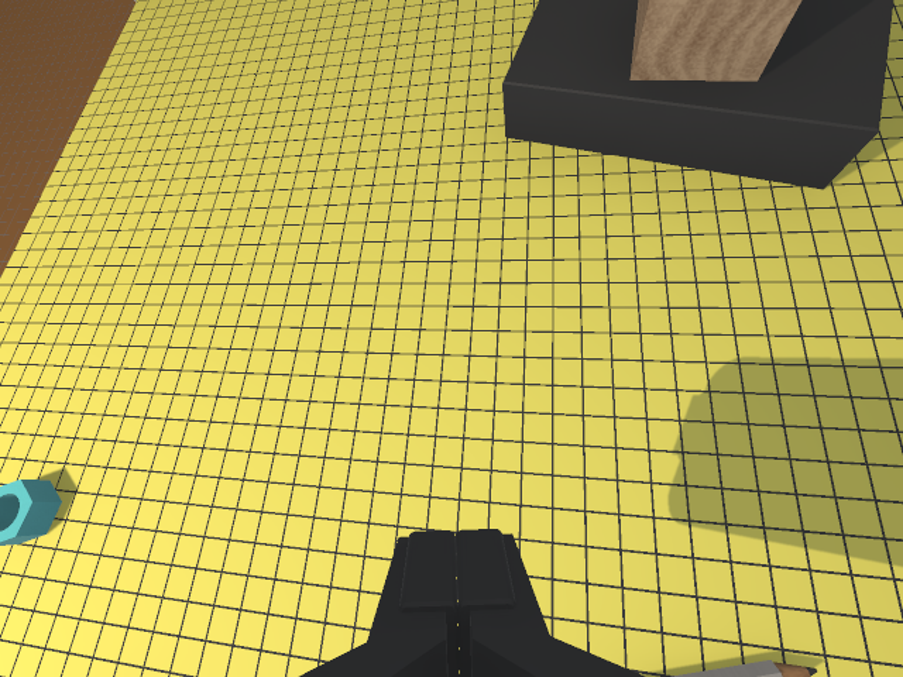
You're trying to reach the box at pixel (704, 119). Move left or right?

Right.

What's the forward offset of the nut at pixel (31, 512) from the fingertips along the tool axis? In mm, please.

101 mm.

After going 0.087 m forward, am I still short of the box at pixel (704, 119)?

Yes.

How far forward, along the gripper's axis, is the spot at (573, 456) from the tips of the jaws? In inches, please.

3.4 in.

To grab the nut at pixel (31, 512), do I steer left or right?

Left.

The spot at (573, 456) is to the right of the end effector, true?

Yes.

